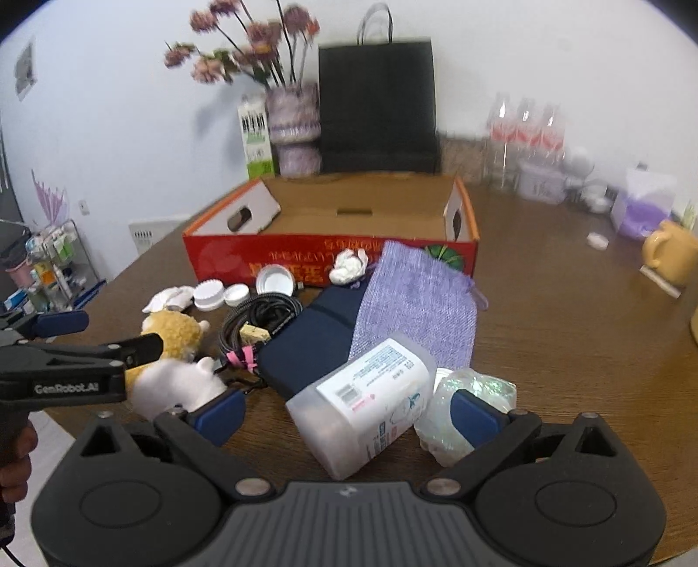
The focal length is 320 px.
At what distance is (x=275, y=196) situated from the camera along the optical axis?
1.747 feet

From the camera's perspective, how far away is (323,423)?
0.165 metres

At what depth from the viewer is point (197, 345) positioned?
27.6cm

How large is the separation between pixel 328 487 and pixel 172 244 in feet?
1.911

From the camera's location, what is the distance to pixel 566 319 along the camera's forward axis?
0.296 meters

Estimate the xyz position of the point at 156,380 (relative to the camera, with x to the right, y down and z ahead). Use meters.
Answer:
(-0.143, 0.048, 0.207)

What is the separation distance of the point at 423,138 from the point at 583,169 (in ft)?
1.301

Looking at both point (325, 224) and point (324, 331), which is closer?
point (324, 331)

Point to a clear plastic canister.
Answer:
(367, 410)

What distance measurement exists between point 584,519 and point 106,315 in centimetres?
50.7

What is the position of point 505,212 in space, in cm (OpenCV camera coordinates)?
(28.5, -18.8, 52.4)

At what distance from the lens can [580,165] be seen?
1.820ft

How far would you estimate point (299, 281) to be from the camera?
1.159 ft

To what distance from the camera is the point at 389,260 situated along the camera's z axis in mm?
284

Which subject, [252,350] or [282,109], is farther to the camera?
[282,109]

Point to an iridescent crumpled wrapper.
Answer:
[476,393]

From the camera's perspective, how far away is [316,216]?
530mm

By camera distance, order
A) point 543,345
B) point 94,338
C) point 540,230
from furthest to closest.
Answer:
point 540,230 → point 94,338 → point 543,345

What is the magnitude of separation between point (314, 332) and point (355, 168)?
561mm
